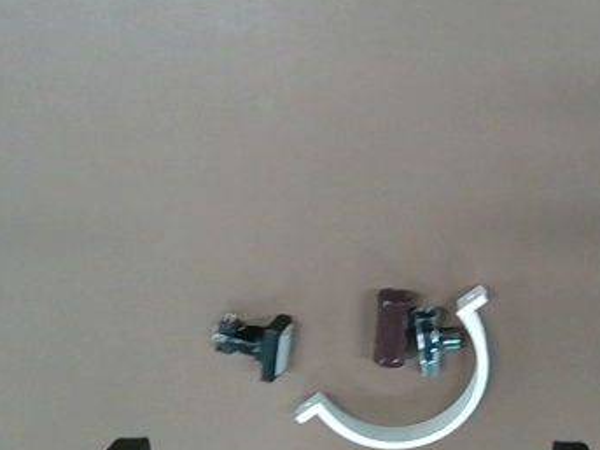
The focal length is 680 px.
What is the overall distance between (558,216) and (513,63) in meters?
0.129

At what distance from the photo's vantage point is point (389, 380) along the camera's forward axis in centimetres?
59.7

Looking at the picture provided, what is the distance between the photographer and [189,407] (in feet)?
2.086

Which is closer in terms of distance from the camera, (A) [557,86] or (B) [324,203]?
(A) [557,86]

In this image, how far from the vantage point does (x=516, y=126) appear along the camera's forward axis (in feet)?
1.690

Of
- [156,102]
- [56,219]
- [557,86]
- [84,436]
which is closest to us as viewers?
[557,86]

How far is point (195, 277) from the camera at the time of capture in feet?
1.960

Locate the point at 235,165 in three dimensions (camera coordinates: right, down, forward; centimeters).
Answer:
(-5.0, -4.8, 56.3)

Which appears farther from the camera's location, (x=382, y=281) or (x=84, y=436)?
(x=84, y=436)

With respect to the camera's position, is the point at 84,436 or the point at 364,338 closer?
the point at 364,338

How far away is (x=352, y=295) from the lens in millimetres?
579

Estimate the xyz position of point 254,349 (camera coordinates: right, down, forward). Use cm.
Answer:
(-3.7, 10.5, 58.4)

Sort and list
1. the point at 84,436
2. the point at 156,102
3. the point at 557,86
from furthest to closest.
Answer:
the point at 84,436, the point at 156,102, the point at 557,86

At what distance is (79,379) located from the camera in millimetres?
645

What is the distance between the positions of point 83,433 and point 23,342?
0.101 metres

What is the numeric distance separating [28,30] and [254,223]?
229mm

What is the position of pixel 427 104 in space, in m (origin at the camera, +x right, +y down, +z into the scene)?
(0.100, -0.094, 0.522)

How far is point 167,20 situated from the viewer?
0.538 meters

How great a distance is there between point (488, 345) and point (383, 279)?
109 millimetres

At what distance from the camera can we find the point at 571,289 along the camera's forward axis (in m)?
0.545

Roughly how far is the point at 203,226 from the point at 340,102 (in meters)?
0.156

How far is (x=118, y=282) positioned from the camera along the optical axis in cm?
61.1

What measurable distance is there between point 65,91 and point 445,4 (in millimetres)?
307
